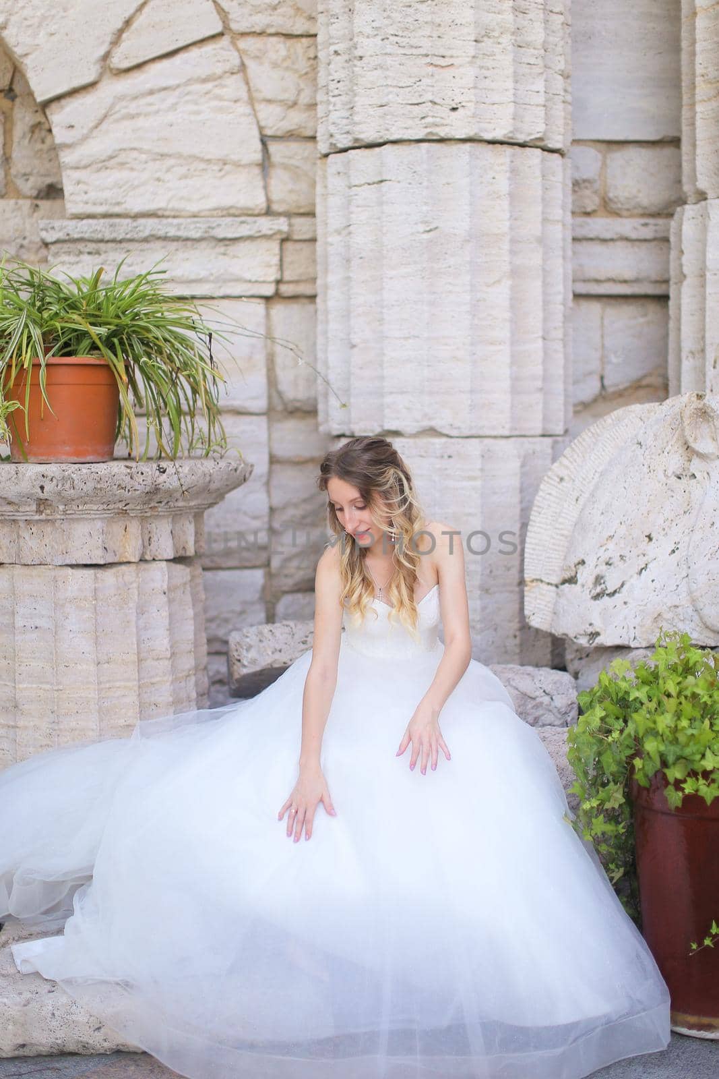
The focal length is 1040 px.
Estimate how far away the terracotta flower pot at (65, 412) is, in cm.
292.4
